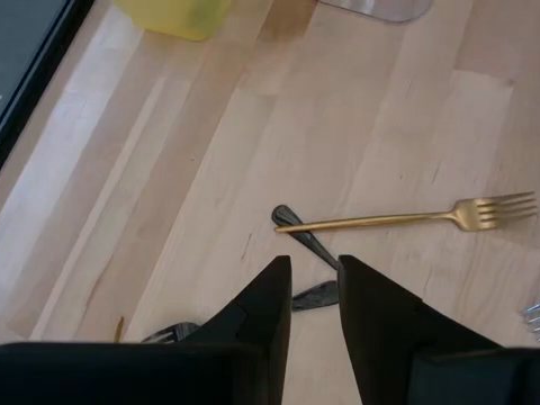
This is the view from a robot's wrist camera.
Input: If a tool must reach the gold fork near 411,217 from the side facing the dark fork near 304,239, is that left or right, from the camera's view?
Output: Left
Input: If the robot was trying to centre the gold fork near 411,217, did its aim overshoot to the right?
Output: No
